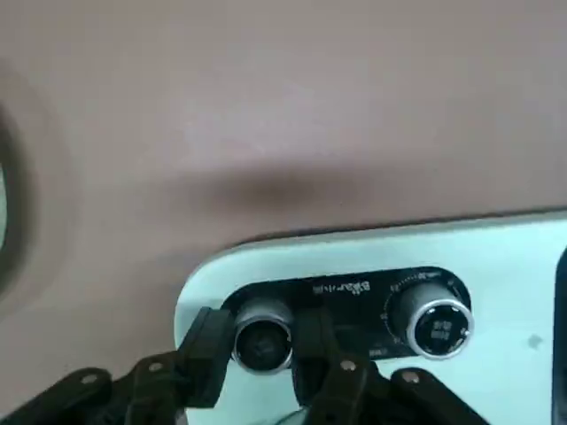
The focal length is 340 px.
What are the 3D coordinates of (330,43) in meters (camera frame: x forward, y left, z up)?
(0.211, -0.027, 0.107)

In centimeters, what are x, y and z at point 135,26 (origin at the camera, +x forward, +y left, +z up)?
(20.7, 9.2, 11.6)

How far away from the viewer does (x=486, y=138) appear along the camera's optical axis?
22.1 cm

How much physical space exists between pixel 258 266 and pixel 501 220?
13.3 centimetres

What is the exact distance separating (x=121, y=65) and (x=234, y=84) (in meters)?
0.070

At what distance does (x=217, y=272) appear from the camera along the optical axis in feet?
0.581

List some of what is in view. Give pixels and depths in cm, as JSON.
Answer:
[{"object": "cooking machine", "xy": [496, 265], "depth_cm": 17.7}]

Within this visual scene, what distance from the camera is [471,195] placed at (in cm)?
22.7

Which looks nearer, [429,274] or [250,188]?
[429,274]

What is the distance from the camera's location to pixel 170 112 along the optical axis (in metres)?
0.215

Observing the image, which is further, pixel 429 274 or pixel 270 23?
pixel 270 23

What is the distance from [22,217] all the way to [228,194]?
5.36 inches

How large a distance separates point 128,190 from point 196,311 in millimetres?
96

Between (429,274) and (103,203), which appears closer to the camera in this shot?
(429,274)

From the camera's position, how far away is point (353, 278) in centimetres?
17.7

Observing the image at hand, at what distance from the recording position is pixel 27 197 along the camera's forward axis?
0.726 ft

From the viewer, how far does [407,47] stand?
21.2 cm

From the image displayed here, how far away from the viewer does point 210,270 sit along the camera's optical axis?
0.581ft
